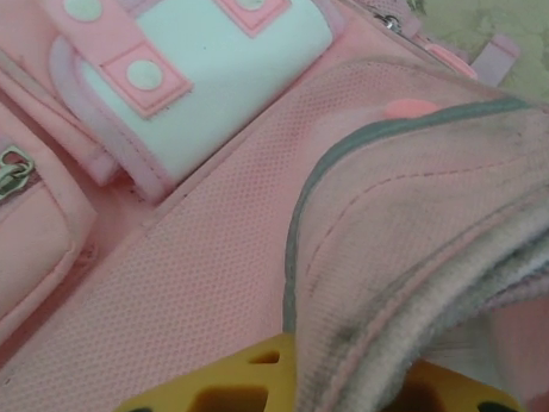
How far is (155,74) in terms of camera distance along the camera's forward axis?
17.8 centimetres

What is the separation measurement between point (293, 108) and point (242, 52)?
1.33 inches

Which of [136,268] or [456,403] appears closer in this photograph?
[456,403]

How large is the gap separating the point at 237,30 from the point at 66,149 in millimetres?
84

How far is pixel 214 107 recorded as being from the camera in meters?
0.183

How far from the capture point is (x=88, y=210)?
16.0 centimetres

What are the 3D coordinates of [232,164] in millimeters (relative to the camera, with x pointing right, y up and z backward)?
(-15, 15, -175)

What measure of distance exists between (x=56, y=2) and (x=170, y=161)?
0.242 ft

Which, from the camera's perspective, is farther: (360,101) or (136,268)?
(360,101)

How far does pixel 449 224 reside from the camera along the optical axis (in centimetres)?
6.9

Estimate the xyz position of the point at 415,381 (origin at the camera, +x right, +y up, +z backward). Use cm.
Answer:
(2.2, -2.7, -7.1)

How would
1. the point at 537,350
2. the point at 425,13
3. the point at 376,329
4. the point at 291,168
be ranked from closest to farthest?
the point at 376,329
the point at 537,350
the point at 291,168
the point at 425,13

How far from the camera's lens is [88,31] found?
17.4 cm

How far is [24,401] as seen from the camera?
0.459 feet

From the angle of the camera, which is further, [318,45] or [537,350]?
[318,45]

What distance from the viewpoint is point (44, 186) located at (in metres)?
0.158

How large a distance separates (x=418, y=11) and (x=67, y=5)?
26.4 cm

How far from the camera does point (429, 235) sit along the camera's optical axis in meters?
0.070

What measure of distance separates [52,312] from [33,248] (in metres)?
0.021

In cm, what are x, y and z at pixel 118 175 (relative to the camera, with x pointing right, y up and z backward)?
(-5.7, 1.1, -17.4)

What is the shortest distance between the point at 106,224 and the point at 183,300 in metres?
0.042

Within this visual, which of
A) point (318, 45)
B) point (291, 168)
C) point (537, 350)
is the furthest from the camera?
point (318, 45)

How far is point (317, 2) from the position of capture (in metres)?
0.212
